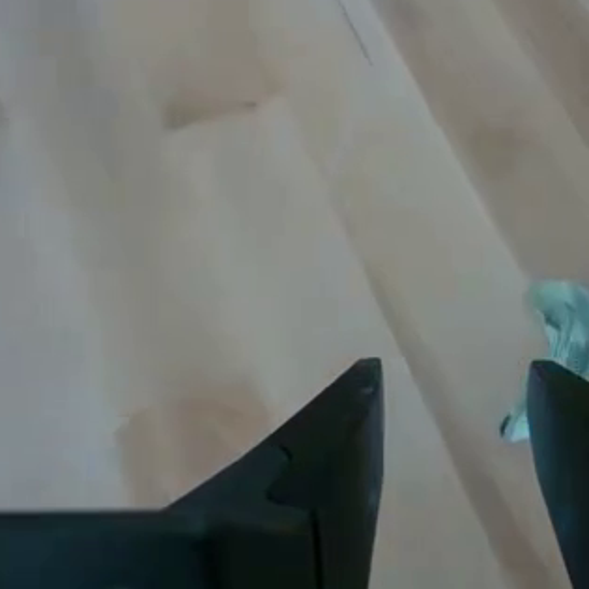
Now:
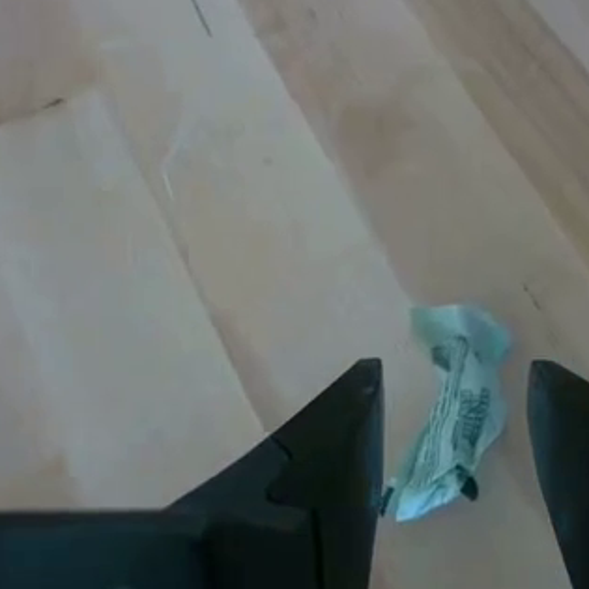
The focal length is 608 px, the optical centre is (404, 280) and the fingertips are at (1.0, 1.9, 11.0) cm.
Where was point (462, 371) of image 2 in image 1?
[571, 329]
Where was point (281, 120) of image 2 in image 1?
[424, 133]
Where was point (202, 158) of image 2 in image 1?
[363, 158]
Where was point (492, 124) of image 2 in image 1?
out of view
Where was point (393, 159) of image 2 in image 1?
[512, 169]
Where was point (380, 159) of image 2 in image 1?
[502, 168]
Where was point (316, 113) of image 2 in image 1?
[452, 129]
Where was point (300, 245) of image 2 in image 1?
[439, 230]
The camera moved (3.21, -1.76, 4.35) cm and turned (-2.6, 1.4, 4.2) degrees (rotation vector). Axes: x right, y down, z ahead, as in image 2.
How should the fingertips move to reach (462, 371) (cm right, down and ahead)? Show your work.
In image 1: (571, 329)
Lens distortion: small
With the camera's turn undone = (571, 329) rotated by (2.6, -1.4, -4.2) degrees = (557, 289)
Parallax in x = 557 - 462 = 95 px
Pixels from centre = 557 - 404 = 153 px
Depth = (focal length × move right - pixels from centre × move ahead) / parallax = (608 × 3.21 - 153 × 4.35) / 95 = (1951.68 - 665.55) / 95 = 1286.13 / 95 = 13.5 cm
Right of the camera = (x - centre x) × depth / focal length = (462 - 404) × 13.5 / 608 = 1.3 cm
Down from the camera = (y - centre y) × depth / focal length = (371 - 280) × 13.5 / 608 = 2.0 cm
Offset = (right, down, depth) - fingertips = (1.3, 2.0, 13.5) - (1.0, 1.9, 11.0) = (0.3, 0.1, 2.5) cm
Between the fingers? no
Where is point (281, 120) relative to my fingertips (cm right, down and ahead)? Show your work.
In image 1: (424, 133)
Lens distortion: small
With the camera's turn undone = (424, 133) rotated by (2.6, -1.4, -4.2) degrees = (397, 103)
Parallax in x = 397 - 281 = 116 px
Pixels from centre = 397 - 404 = -7 px
Depth = (focal length × move right - pixels from centre × move ahead) / parallax = (608 × 3.21 - (-7) × 4.35) / 116 = (1951.68 - (-30.45)) / 116 = 1982.13 / 116 = 17.1 cm
Right of the camera = (x - centre x) × depth / focal length = (281 - 404) × 17.1 / 608 = -3.5 cm
Down from the camera = (y - centre y) × depth / focal length = (120 - 280) × 17.1 / 608 = -4.5 cm
Offset = (right, down, depth) - fingertips = (-3.5, -4.5, 17.1) - (1.0, 1.9, 11.0) = (-4.5, -6.4, 6.1) cm
Between the fingers? no
